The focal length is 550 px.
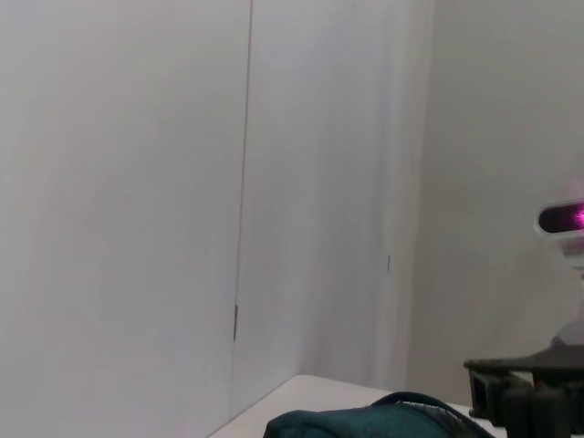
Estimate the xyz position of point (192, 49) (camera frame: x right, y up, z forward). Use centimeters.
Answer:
(-8.9, 16.5, 53.4)

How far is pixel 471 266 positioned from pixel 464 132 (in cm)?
37.4

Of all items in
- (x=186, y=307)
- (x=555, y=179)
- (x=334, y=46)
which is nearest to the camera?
(x=186, y=307)

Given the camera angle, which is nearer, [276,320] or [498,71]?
[276,320]

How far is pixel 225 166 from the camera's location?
608mm

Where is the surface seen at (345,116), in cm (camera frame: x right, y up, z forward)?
(10.1, 18.0, 94.6)

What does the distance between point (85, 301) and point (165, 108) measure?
7.25 inches

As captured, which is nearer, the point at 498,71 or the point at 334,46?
the point at 334,46

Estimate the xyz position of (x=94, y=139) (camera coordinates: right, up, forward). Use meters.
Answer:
(-0.147, 0.063, 0.428)

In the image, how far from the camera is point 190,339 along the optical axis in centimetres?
58.0

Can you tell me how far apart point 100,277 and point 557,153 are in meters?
1.33

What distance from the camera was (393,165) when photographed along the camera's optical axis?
1.29 metres

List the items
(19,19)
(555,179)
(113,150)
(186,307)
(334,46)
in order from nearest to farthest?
1. (19,19)
2. (113,150)
3. (186,307)
4. (334,46)
5. (555,179)

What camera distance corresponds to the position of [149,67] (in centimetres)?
47.8

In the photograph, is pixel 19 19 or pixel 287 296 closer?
pixel 19 19

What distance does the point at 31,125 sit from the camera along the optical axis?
1.230ft

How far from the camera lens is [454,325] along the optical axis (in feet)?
5.20

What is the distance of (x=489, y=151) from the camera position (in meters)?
1.53

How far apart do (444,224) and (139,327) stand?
4.058 ft

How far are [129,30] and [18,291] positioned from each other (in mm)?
221

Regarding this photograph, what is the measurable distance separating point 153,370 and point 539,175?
4.135ft

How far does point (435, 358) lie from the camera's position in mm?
1614

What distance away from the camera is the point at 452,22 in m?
1.56
